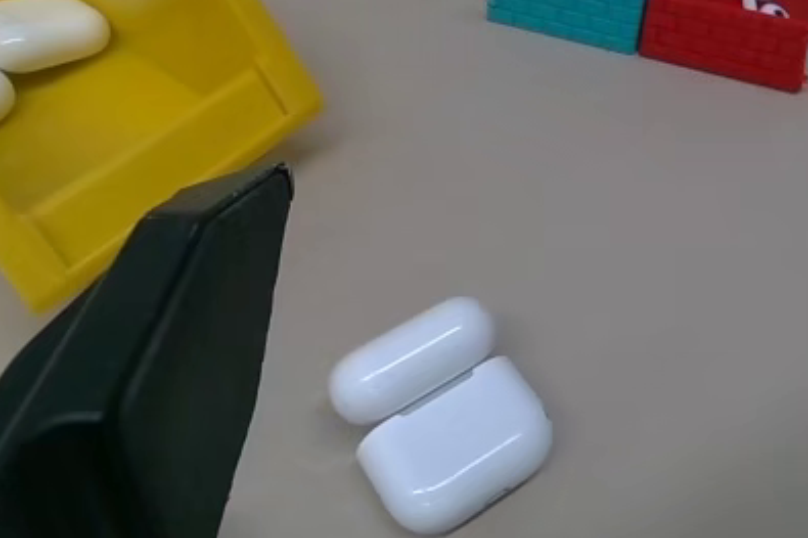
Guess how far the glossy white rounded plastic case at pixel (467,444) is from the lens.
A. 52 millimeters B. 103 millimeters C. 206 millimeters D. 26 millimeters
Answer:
C. 206 millimeters
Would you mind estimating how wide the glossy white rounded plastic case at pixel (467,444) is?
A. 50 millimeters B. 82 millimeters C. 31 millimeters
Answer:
C. 31 millimeters
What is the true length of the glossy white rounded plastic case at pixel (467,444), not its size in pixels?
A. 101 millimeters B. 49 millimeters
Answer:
B. 49 millimeters
